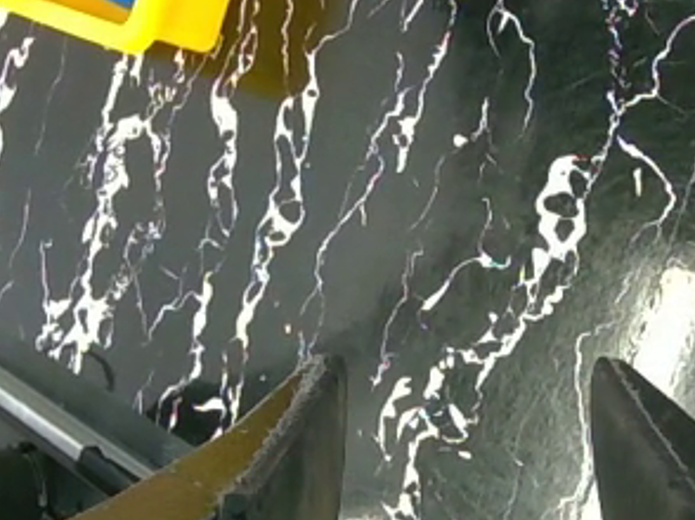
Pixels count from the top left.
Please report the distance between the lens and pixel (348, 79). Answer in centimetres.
~47.0 cm.
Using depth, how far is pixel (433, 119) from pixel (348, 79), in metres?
~0.059 m.
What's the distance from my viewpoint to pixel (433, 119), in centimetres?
~43.4 cm.
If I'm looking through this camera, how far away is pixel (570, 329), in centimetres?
~37.9 cm.
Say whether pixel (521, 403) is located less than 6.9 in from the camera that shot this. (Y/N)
N.
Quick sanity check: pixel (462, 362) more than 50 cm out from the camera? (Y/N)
N.
